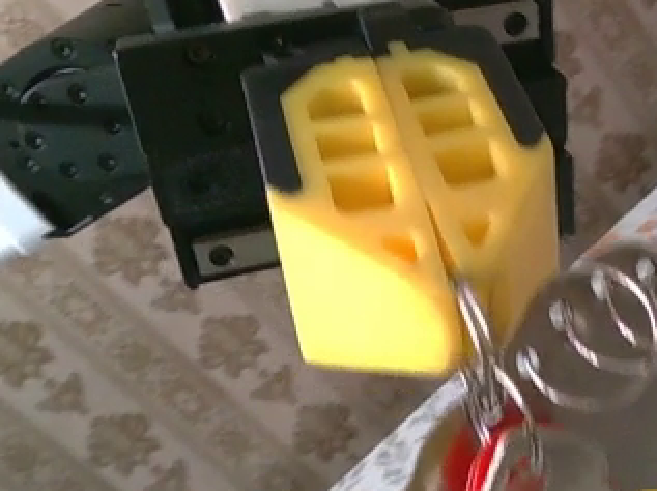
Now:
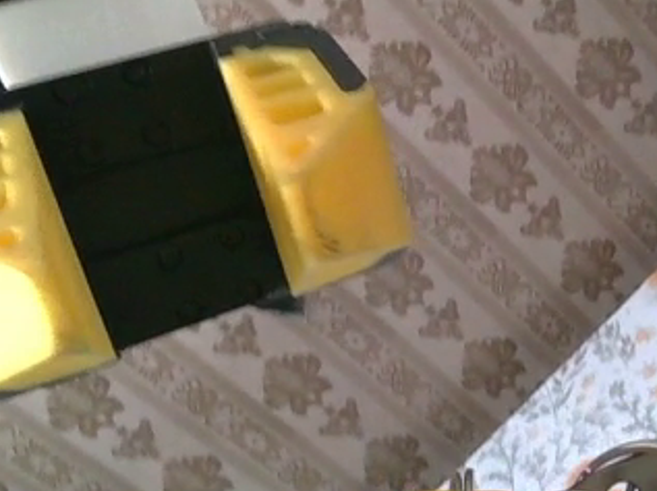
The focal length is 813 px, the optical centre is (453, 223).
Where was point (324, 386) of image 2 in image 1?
[261, 349]
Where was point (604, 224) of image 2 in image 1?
hidden
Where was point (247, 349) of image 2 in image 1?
[185, 306]
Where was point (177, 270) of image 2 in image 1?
moved
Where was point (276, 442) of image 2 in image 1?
[208, 403]
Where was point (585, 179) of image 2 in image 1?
hidden
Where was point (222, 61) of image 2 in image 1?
moved
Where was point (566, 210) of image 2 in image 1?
hidden
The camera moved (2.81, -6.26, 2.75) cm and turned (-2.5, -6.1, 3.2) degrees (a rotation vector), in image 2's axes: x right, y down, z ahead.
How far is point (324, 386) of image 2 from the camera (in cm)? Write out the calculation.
Same point in image 1: (261, 349)
Lens distortion: small
With the camera's turn undone = (261, 349) rotated by (2.5, 6.1, -3.2) degrees = (357, 319)
Parallax in y = 319 - 386 = -67 px
Pixels from centre = 319 - 223 = 96 px
Depth = (focal length * move down - pixels from centre * move ahead) / parallax = (813 * (-6.26) - 96 * 2.75) / (-67) = (-5089.38 - 264) / (-67) = -5353.38 / (-67) = 79.9 cm
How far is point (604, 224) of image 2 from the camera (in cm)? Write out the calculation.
Same point in image 1: hidden, so can't triangulate
Depth: about 81.4 cm
